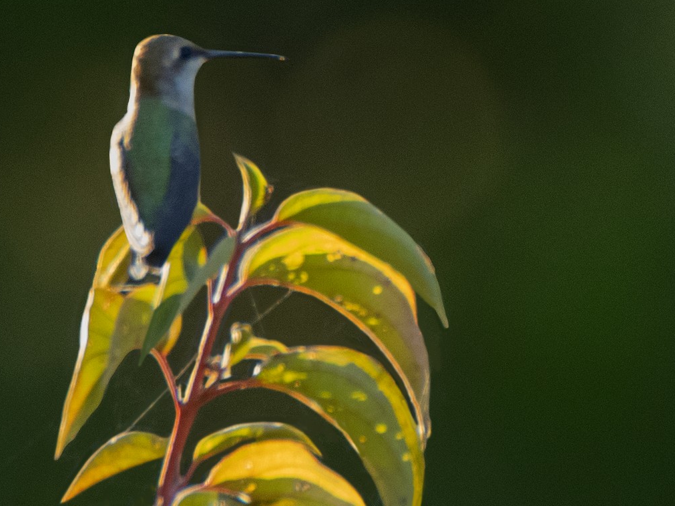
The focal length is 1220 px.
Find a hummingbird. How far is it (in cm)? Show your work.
Location: (161, 147)
Edges: (139, 280), (175, 37)
Span in the image = √((175 − 139)² + (280 − 37)²) = 246 px
Physical span ≈ 5.8 cm
Depth = focal length × physical span / span in the image = 1220 × 5.8 / 246 = 28.8 cm
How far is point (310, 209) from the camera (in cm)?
27.7
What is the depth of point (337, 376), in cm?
27.7
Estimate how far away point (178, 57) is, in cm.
32.0
